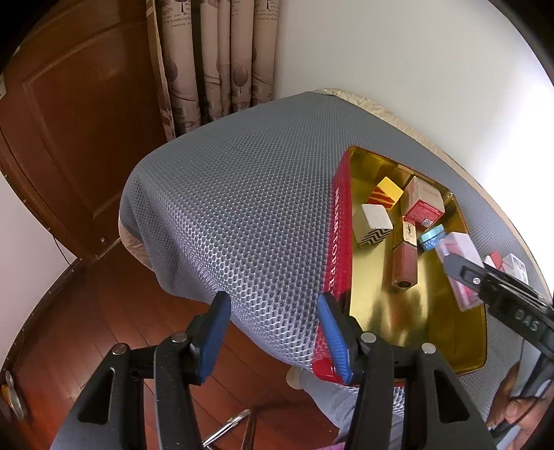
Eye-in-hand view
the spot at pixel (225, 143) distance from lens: 294 mm
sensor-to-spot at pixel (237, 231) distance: 217 mm
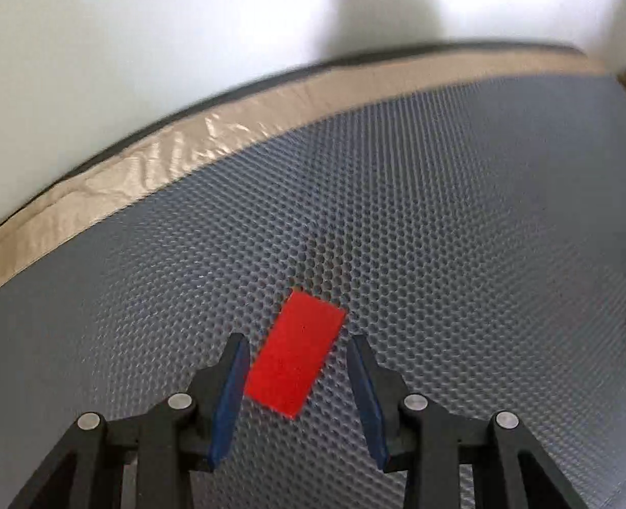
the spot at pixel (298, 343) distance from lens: 157 mm
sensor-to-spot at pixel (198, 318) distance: 165 mm
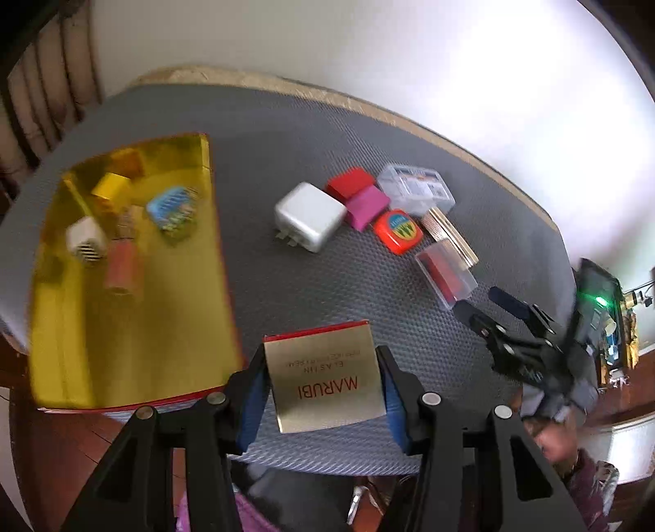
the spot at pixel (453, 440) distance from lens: 54 mm
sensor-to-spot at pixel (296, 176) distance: 275 mm
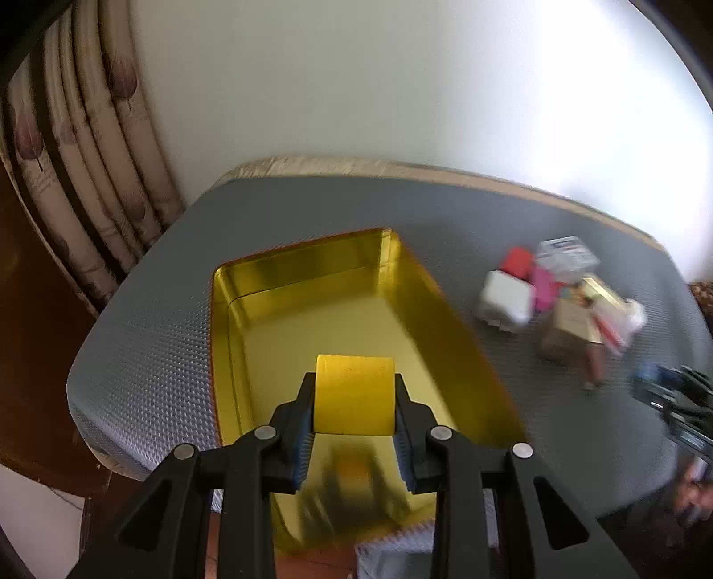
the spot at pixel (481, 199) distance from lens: 394 mm
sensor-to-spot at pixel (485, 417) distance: 160 mm
